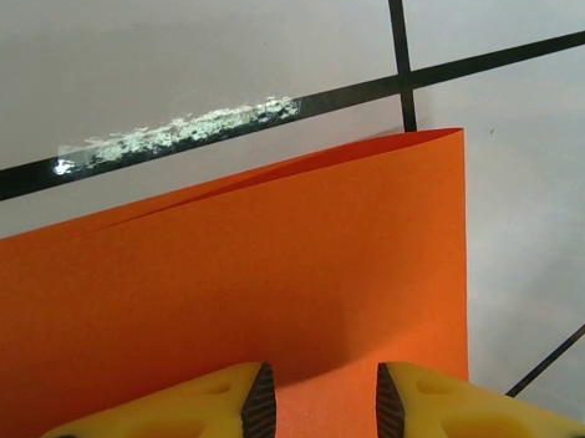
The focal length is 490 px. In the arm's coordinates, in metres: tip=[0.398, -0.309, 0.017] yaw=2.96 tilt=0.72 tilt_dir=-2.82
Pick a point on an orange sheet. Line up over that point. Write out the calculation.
Orange sheet: pixel (316, 264)
Going straight down, the gripper lands at: (310, 375)
Offset right in the picture ≈ 0.000 m
Offset up in the picture ≈ 0.023 m
Picture right, in the arm's axes = (cos(yaw), sin(yaw)) = (cos(2.96), sin(2.96)) = (-0.984, 0.181)
Picture up, in the arm's axes = (-sin(yaw), cos(yaw)) = (-0.181, -0.984)
Move = offset right × picture right + offset up × picture up = 0.000 × (-0.984, 0.181) + 0.023 × (-0.181, -0.984) = (-0.004, -0.023) m
Target = tip + move = (0.398, -0.309) + (-0.004, -0.023) = (0.394, -0.332) m
Length of the move = √((-0.004)² + (-0.023)²) = 0.023 m
Lined up already (within 0.02 m)? 0.023 ≥ 0.02, so no
